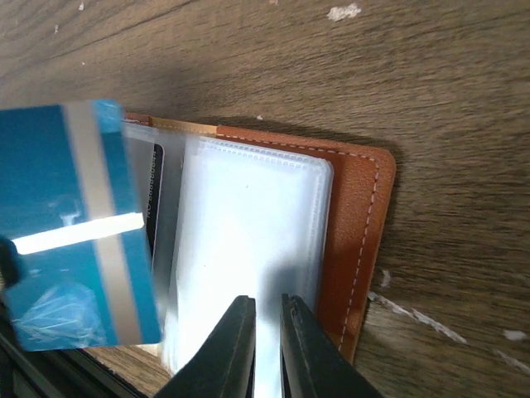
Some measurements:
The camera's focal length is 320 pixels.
forward TCP travel left to the blue card marked VIP (m): 0.017
the blue card marked VIP height off gripper centerline, wrist view (m; use signs: + is down): -0.022
L/R of the blue card marked VIP w.r.t. gripper: left
